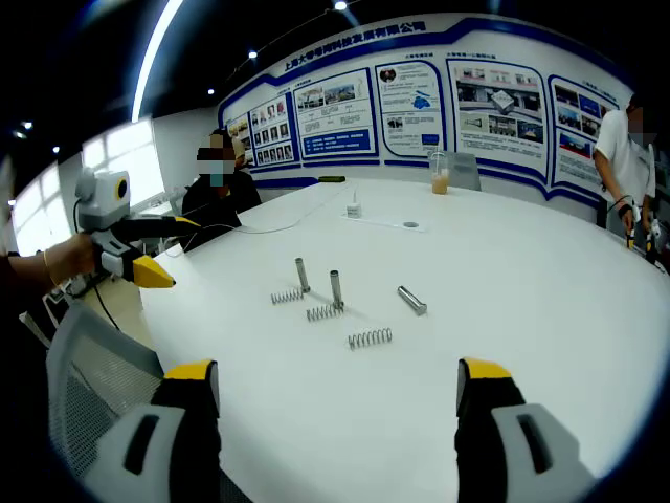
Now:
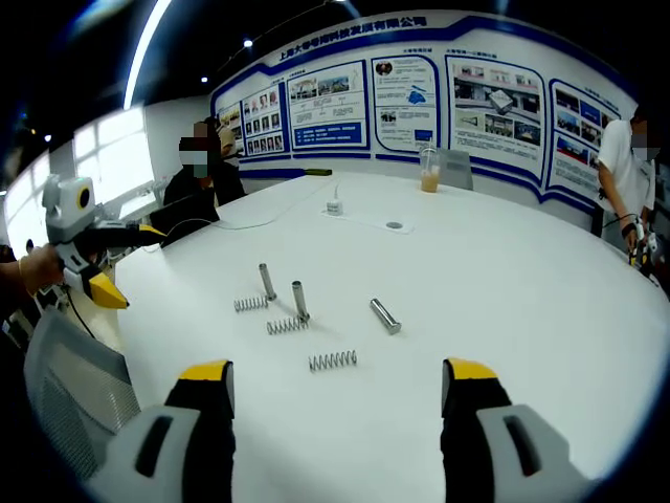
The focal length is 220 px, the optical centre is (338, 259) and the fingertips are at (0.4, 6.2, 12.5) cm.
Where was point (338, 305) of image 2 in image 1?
[369, 293]
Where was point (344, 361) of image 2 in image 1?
[381, 338]
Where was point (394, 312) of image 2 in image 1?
[419, 297]
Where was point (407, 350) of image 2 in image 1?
[434, 329]
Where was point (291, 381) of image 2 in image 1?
[332, 359]
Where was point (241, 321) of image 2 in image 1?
[278, 311]
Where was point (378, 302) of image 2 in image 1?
[404, 289]
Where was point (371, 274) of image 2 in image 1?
[394, 267]
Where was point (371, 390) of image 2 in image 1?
[405, 362]
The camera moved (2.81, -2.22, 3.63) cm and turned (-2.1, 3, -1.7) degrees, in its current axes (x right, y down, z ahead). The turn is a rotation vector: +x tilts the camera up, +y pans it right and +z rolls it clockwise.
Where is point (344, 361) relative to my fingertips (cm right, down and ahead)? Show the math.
In image 1: (381, 338)
Lens distortion: small
Without the rotation = (381, 338) rotated by (2.1, -3, 1.7) degrees = (367, 329)
Parallax in y = 329 − 361 = -32 px
Pixels from centre = 329 − 259 = 70 px
Depth = (focal length × move down − pixels from centre × move ahead) ÷ parallax = (220 × (-2.22) − 70 × 3.63) ÷ (-32) = (-488.4 − 254.1) ÷ (-32) = -742.5 ÷ (-32) = 23.2 cm
Right of the camera ≈ 0.7 cm
Down from the camera ≈ 11.6 cm
Offset = (right, down, depth) − fingertips = (0.7, 11.6, 23.2) − (0.4, 6.2, 12.5) = (0.3, 5.4, 10.7) cm
Would closing now pinch that exact spot? no
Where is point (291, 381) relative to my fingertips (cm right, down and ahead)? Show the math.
In image 1: (332, 359)
Lens distortion: too large to triangulate
Estimated depth ≈ 20.3 cm
Right of the camera ≈ -5.0 cm
Down from the camera ≈ 12.9 cm
Offset = (right, down, depth) − fingertips = (-5.0, 12.9, 20.3) − (0.4, 6.2, 12.5) = (-5.4, 6.7, 7.8) cm
Would closing now pinch that exact spot? no
